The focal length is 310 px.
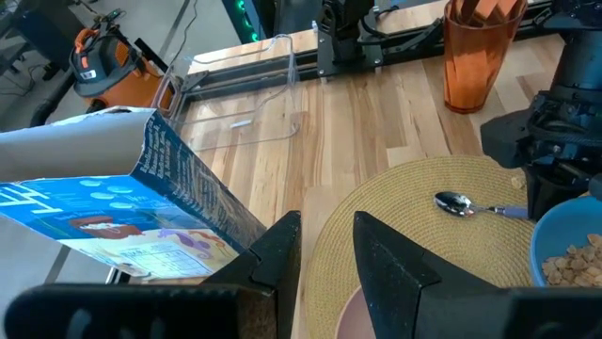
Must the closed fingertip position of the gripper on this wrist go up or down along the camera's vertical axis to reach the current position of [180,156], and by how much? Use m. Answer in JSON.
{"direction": "up", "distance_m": 0.032}

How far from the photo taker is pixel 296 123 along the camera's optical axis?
0.577 m

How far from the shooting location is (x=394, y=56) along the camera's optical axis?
1.951ft

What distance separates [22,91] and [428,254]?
4.217 m

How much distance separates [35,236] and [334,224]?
2.334 metres

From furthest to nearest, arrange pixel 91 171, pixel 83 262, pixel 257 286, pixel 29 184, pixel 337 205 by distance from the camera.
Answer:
pixel 83 262, pixel 337 205, pixel 91 171, pixel 29 184, pixel 257 286

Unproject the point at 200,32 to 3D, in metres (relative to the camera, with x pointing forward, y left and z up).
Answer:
(2.792, 0.944, 1.282)

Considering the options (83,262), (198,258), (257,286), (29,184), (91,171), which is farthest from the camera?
(83,262)

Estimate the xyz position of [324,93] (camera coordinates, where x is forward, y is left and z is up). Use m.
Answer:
(0.607, -0.041, 0.155)

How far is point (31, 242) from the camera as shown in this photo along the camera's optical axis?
1913 mm

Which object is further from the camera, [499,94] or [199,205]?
[499,94]

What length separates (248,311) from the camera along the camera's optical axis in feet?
0.127

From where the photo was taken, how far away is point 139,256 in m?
0.371

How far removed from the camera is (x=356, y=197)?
454 mm

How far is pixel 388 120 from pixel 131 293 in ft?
1.737

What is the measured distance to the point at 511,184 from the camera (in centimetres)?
40.5

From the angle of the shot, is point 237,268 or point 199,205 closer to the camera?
point 237,268

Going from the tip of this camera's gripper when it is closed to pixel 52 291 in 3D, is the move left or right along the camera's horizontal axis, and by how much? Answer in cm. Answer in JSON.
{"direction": "left", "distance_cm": 3.9}

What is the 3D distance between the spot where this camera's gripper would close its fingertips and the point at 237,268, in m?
0.051

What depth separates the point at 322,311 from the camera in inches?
14.86

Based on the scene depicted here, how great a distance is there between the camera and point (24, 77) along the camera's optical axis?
10.331 ft

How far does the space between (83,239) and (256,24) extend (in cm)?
175.4

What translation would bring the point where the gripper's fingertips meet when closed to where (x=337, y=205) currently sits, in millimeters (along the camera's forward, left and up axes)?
(348, -41, -32)

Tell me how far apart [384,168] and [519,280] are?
0.220 m

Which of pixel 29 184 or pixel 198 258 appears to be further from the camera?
pixel 198 258

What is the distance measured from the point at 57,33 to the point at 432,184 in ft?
12.177

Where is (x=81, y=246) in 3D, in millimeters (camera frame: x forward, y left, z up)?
(348, 256, -86)
